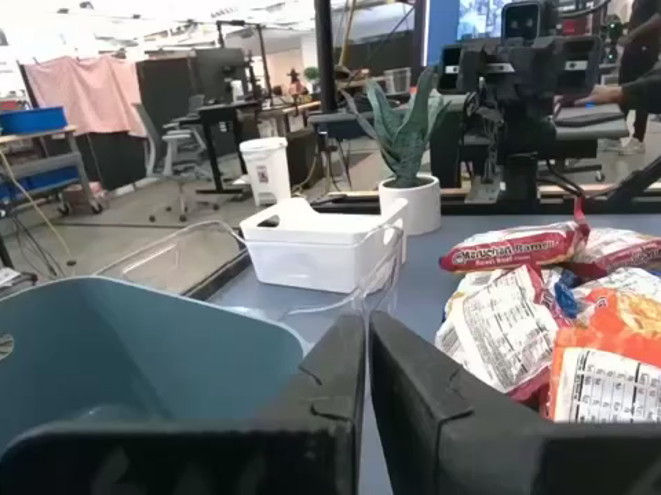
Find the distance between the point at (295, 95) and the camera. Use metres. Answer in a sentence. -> It's 4.98 m away.
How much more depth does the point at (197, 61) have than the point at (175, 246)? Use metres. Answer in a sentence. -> The point at (197, 61) is farther by 3.85 m.
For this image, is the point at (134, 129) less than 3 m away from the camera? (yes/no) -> no
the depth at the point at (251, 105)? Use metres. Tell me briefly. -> 4.46 m, roughly.
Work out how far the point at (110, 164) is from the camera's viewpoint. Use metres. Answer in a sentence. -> The camera is 5.05 m from the point at (110, 164).
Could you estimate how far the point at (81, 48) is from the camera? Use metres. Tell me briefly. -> Maybe 4.56 m.
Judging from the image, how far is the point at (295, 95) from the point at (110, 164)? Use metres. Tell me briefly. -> Around 2.25 m, point to point.
